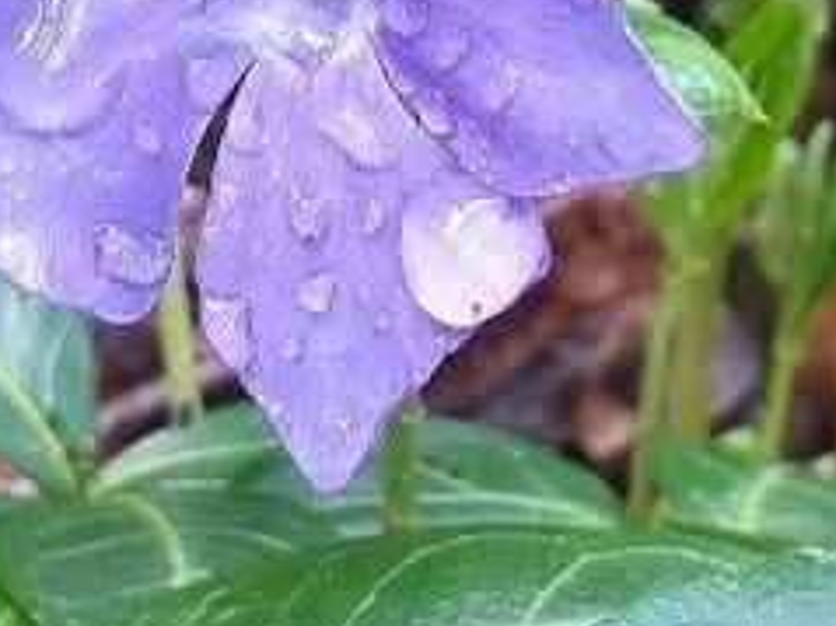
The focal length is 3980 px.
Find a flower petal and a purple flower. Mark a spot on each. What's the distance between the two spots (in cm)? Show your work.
Flower petal: pixel (348, 257), depth ~ 14.8 cm
Purple flower: pixel (257, 1), depth ~ 15.5 cm
Gap across the image ~ 1.0 cm
Depth gap = 15.5 - 14.8 = 0.7 cm
Total distance = sqrt(gap across the image**2 + depth gap**2) = sqrt(1.0**2 + 0.7**2) = 1.2 cm
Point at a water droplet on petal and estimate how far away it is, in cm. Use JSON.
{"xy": [466, 253], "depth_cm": 14.5}
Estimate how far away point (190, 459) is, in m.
0.181
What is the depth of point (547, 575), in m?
0.145
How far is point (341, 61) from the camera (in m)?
0.153
